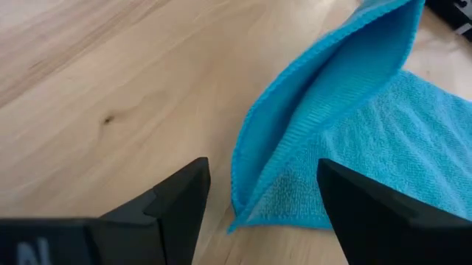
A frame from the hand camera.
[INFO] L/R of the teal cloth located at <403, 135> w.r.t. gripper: right
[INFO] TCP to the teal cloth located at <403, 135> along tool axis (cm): 7
